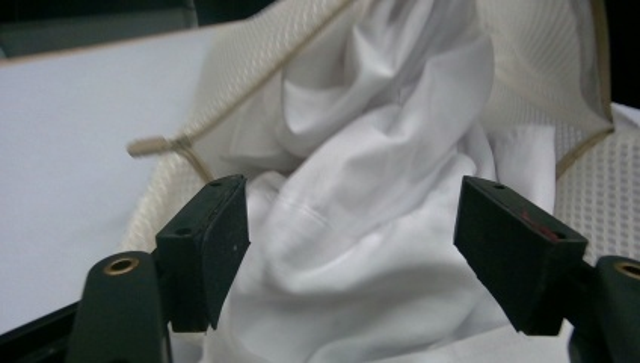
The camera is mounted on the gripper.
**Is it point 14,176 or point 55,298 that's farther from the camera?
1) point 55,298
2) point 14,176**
2)

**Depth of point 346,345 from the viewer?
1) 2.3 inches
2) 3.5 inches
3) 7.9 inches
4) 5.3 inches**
4)

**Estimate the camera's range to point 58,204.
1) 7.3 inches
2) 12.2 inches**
1)

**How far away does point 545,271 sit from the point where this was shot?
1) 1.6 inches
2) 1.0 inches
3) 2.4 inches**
3)

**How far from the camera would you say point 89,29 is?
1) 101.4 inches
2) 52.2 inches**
2)

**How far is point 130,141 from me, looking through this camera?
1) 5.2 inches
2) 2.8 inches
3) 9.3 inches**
3)

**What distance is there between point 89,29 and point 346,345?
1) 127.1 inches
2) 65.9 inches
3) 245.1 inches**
2)

